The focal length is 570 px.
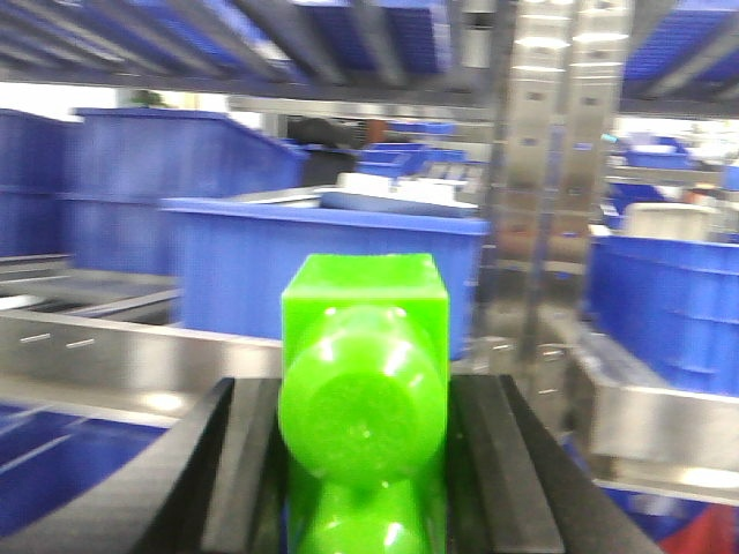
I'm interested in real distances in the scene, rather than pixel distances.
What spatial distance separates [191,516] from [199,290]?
623 millimetres

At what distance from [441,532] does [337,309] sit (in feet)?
0.147

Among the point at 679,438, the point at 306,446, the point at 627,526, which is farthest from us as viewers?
the point at 679,438

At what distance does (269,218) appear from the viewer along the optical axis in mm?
643

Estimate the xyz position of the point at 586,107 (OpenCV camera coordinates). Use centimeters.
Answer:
(26.9, -16.8, 67.7)

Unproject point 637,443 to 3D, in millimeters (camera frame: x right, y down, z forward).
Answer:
(278, 191, 570)

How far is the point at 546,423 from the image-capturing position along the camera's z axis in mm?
674

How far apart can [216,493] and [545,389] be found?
659 mm

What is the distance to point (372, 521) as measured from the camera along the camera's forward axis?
95 mm

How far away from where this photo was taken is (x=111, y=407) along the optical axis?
2.168 feet

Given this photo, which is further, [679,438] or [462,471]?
[679,438]

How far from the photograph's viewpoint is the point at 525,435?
98mm

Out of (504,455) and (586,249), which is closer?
(504,455)

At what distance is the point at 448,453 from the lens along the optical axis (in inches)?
4.15

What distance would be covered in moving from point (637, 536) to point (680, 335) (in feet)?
2.029

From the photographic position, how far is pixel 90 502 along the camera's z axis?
0.240ft

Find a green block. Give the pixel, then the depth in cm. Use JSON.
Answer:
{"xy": [364, 305], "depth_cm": 10.2}

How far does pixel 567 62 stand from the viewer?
0.683 m
